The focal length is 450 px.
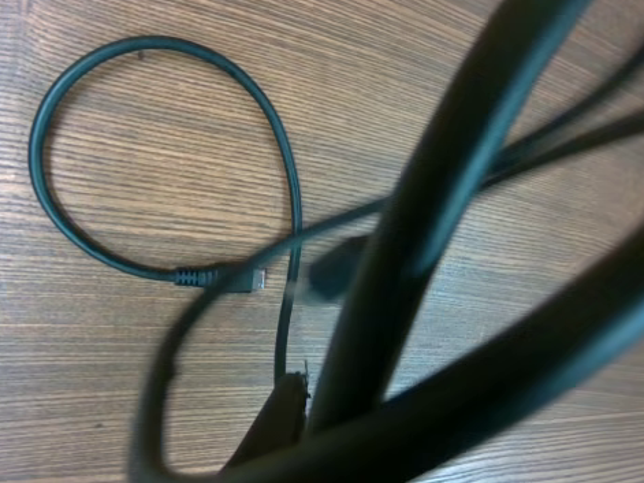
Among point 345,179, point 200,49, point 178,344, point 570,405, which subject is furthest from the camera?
point 570,405

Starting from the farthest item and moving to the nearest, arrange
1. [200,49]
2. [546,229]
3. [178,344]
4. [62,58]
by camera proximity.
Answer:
[546,229] > [178,344] > [200,49] > [62,58]

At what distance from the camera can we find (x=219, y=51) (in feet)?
0.681

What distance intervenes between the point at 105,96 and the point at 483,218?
0.233 meters

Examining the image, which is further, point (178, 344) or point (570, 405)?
point (570, 405)

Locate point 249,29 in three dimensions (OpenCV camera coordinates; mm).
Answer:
(-35, -102, 212)

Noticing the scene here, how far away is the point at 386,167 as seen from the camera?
258 mm

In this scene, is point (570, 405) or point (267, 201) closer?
point (267, 201)

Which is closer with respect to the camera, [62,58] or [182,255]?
[62,58]

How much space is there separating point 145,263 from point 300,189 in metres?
0.086

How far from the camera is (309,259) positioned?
247 mm

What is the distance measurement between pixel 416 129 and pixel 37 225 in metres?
0.202

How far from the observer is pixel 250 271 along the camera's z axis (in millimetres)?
233

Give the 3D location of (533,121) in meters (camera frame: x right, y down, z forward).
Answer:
(0.144, -0.082, 0.302)

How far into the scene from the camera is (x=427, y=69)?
258 mm

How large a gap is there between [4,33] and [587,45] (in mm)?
346

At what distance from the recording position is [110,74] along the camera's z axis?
0.623 ft

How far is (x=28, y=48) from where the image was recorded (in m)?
0.176

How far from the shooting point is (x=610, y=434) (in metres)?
0.414

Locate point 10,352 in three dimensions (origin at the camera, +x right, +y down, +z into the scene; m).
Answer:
(-0.138, 0.049, 0.192)

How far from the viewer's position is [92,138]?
0.627 ft

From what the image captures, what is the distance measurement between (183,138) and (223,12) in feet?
0.202

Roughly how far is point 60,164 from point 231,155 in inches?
2.96
